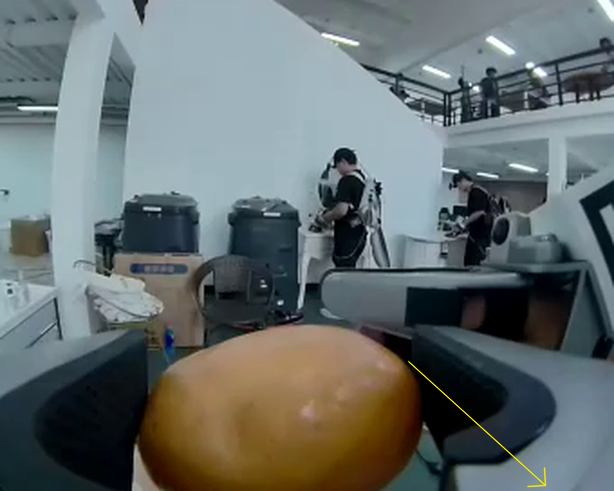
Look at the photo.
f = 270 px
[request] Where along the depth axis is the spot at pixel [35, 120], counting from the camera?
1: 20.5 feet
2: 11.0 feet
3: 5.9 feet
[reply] 2: 11.0 feet
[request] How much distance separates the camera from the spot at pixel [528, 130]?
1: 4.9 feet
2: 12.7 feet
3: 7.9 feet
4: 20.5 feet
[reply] 2: 12.7 feet
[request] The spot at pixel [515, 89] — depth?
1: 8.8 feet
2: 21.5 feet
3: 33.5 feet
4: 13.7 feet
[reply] 4: 13.7 feet
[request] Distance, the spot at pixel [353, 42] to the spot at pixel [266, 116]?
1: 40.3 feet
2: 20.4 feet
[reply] 2: 20.4 feet
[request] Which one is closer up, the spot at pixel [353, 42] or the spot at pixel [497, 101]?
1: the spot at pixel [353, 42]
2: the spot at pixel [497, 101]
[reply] 2: the spot at pixel [497, 101]
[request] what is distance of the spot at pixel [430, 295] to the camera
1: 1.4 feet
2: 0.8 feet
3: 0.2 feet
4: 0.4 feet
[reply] 4: 0.4 feet
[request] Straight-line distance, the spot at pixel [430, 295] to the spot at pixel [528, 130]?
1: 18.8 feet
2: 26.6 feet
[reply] 1: 18.8 feet
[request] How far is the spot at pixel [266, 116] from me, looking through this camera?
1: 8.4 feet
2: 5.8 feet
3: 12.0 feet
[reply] 1: 8.4 feet
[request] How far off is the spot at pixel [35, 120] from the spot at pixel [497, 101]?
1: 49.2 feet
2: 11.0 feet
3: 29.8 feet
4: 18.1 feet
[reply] 3: 29.8 feet
